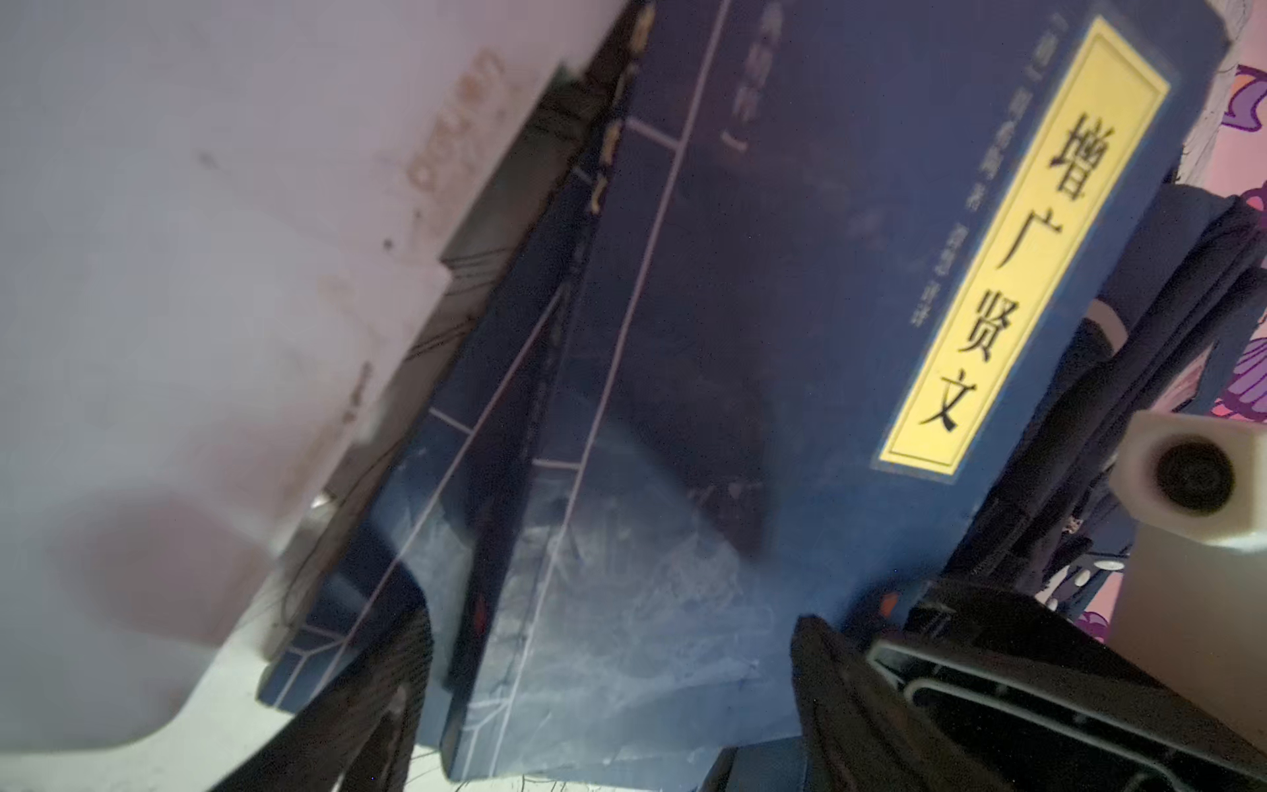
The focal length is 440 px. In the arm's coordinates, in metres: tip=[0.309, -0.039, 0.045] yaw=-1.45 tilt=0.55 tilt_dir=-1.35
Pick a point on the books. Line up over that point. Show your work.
Books: at (753, 344)
Where the gripper would land: (613, 638)
Offset right in the image ≈ 0.026 m
Offset up in the image ≈ 0.058 m
Image right, in the arm's axes = (cos(yaw), sin(yaw)) = (cos(-1.45), sin(-1.45)) = (0.121, -0.993)
Image up, in the arm's axes = (-sin(yaw), cos(yaw)) = (0.993, 0.121)
Move = offset right × image right + offset up × image up = 0.026 × (0.121, -0.993) + 0.058 × (0.993, 0.121) = (0.061, -0.019) m
New position = tip + move = (0.309, -0.039) + (0.061, -0.019) = (0.370, -0.058) m
Distance to move = √(0.061² + (-0.019)²) = 0.064 m
Lined up before moving (within 0.02 m)? 0.064 ≥ 0.02, so no
